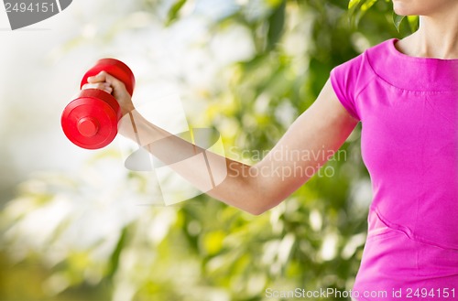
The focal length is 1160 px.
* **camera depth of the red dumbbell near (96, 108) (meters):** 1.64
